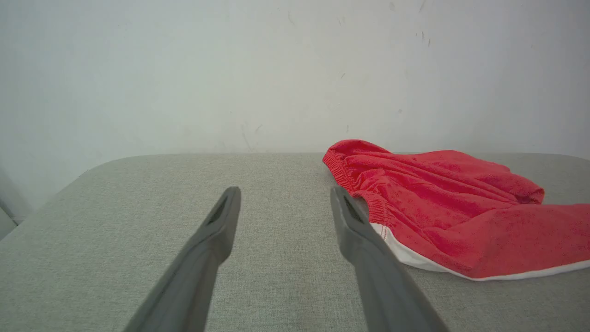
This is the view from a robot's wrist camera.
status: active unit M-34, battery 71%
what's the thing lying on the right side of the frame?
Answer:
It's a crumpled red piece of fabric with a white edge, probably a garment.
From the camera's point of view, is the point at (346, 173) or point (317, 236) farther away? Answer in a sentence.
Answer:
Of point (317, 236) and the point at (346, 173), the more remote from the camera is the point at (346, 173).
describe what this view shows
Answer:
Two dark gripper fingers reach over a grey surface with a crumpled red and white cloth on the right and a plain pale wall behind.
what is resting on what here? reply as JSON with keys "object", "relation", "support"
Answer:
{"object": "red cloth", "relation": "on", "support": "grey surface"}
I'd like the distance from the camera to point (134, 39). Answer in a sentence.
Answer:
Point (134, 39) lies at roughly 45.1 cm from the camera.
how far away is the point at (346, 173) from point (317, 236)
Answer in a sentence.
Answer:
The point at (346, 173) lies at a distance from point (317, 236) of about 11.0 cm.
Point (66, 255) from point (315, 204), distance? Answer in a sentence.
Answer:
The direct distance between point (66, 255) and point (315, 204) works out to 27.6 cm.
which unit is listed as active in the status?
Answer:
The active unit is M-34.
